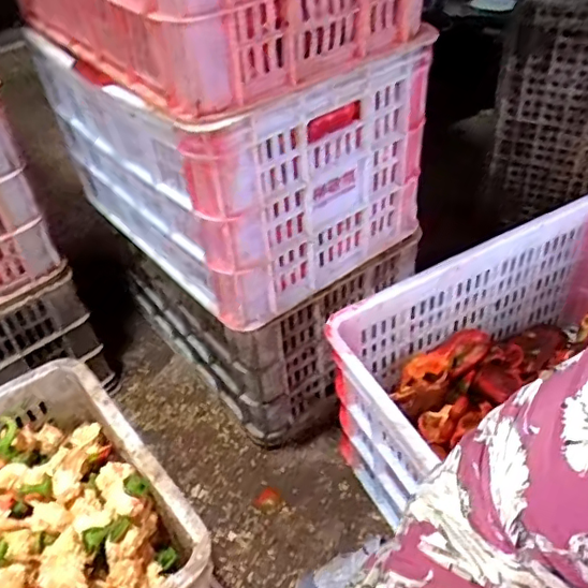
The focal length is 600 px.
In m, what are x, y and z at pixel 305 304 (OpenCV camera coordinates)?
(0.016, 0.014, 0.829)

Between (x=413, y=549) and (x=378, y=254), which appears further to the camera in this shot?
(x=378, y=254)

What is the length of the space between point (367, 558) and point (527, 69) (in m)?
0.93

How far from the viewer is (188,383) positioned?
1100 mm

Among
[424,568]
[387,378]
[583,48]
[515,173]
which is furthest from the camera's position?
[515,173]

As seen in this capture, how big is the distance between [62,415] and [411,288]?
499 millimetres

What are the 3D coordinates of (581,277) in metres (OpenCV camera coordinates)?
(0.464, -0.027, 0.970)

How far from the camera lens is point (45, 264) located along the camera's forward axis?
88.8 cm

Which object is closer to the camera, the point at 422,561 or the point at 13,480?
the point at 422,561

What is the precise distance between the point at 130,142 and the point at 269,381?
39.6 centimetres

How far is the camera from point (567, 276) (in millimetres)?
966

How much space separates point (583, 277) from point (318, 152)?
537 millimetres

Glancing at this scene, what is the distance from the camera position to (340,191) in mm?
763

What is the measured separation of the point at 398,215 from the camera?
0.87 m

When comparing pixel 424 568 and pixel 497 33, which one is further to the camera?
pixel 497 33

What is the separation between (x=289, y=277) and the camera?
0.79 metres

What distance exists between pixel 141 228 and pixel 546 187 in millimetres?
781

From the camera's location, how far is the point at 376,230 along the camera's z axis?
2.787 feet

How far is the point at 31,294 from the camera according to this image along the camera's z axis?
2.953 ft

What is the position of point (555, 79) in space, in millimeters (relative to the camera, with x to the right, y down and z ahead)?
(457, -375, 1050)

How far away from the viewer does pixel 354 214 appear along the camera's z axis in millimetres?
798

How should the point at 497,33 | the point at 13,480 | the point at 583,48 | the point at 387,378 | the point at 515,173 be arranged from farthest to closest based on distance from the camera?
the point at 497,33 > the point at 515,173 > the point at 583,48 > the point at 387,378 > the point at 13,480

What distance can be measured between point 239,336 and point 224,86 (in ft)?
1.16
